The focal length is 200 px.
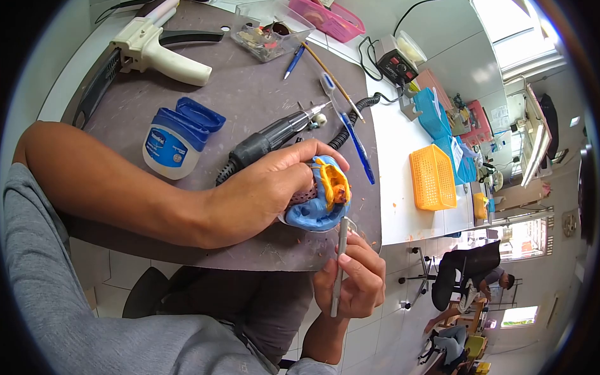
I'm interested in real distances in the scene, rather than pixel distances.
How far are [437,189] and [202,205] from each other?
0.384 metres

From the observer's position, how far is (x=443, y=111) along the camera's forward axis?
1.621 ft

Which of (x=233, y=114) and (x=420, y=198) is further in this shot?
(x=420, y=198)

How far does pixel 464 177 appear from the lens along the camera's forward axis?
0.461 meters

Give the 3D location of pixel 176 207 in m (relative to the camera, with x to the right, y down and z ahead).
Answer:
(-0.081, 0.013, 0.109)

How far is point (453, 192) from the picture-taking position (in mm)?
369

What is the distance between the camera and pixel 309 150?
0.568 feet

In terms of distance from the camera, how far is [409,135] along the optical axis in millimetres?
412

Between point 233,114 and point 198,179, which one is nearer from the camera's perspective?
point 198,179

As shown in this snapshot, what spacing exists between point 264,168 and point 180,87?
6.34 inches

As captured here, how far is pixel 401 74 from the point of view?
0.403m

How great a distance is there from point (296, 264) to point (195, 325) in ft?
0.612

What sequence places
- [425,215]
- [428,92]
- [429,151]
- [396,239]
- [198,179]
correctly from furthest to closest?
[428,92] > [425,215] > [429,151] > [396,239] > [198,179]

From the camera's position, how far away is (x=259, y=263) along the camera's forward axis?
18.5 cm

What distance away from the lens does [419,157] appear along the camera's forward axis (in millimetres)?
353

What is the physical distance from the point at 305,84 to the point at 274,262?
25.1cm

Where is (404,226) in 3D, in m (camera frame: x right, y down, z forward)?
(0.198, 0.071, 0.324)

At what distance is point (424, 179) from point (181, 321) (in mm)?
493

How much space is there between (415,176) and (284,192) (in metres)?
0.343

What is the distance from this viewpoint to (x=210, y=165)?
0.594 ft

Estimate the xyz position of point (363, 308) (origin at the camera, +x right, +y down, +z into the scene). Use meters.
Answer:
(0.063, 0.118, 0.158)

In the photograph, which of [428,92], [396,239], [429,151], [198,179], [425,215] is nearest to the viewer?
[198,179]

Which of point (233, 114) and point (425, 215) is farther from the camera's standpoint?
point (425, 215)
